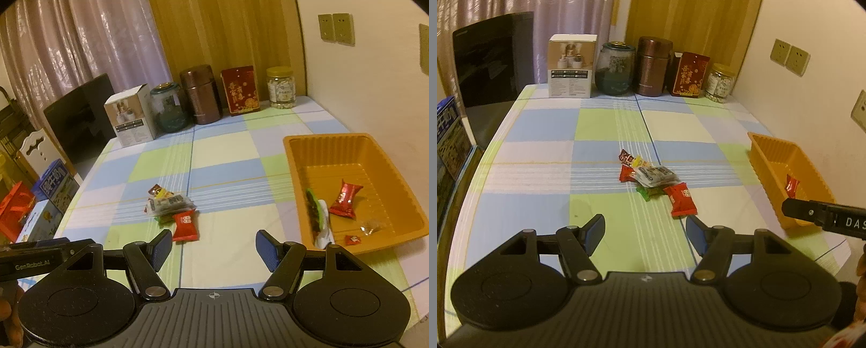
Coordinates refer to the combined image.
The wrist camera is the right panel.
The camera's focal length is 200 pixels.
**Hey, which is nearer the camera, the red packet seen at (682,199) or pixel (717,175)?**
Checking the red packet seen at (682,199) against pixel (717,175), the one with less depth is the red packet seen at (682,199).

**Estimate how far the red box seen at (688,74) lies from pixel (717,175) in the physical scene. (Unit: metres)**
Measured point to point, pixel (717,175) and the red box seen at (688,74) are 0.398 metres apart.

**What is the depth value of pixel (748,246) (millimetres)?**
Measured from the camera, pixel (748,246) is 85 millimetres away.

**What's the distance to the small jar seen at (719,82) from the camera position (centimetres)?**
In this image, the depth of the small jar seen at (719,82) is roughly 66.8 centimetres.

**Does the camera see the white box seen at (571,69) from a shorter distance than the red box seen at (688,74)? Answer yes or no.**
yes

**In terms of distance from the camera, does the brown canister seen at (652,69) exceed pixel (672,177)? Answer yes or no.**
yes

